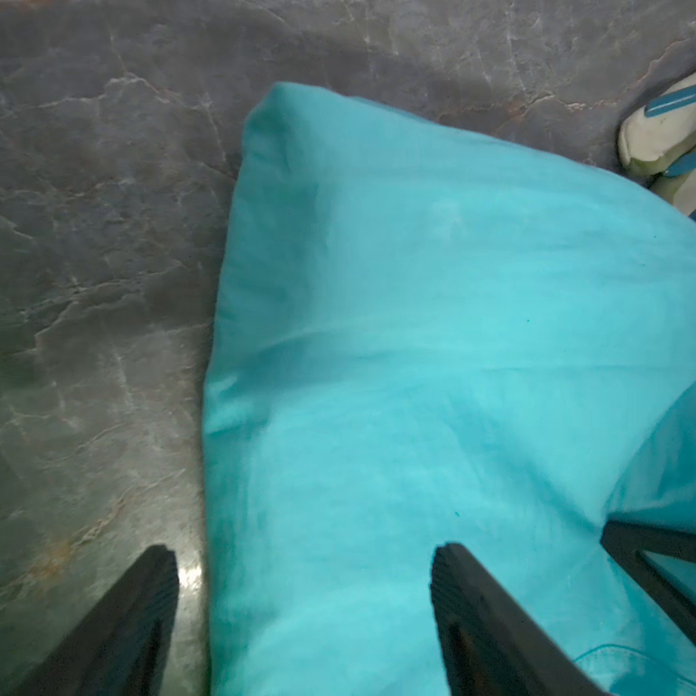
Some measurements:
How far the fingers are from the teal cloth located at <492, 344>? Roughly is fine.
4 inches from the fingertips.
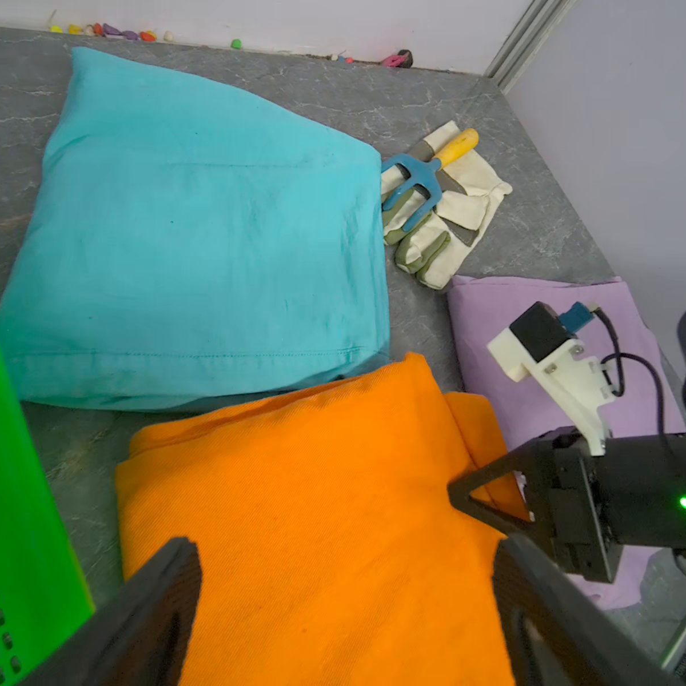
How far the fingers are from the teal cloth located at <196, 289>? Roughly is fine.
9 inches from the fingertips.
